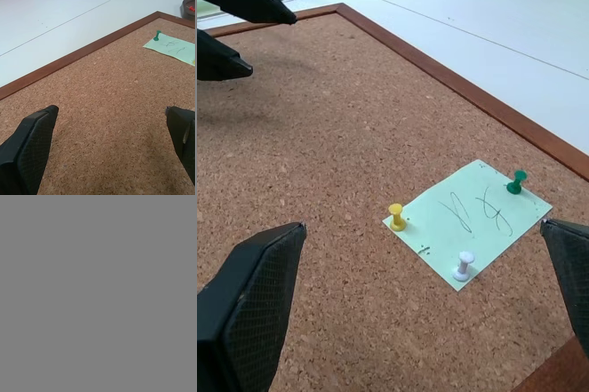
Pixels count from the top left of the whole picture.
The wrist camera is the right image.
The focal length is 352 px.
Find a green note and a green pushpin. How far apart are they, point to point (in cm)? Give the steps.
Green note: pixel (469, 224), depth ≈ 17.1 cm
Green pushpin: pixel (518, 180), depth ≈ 18.1 cm
Offset across the image ≈ 3.5 cm
Depth offset = 18.1 − 17.1 = 1.0 cm
Straight-line distance = √(offset across the image² + depth offset²) = √(3.5² + 1.0²) = 3.6 cm
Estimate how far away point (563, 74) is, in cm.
30.1
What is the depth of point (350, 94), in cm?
25.1
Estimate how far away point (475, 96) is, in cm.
25.1
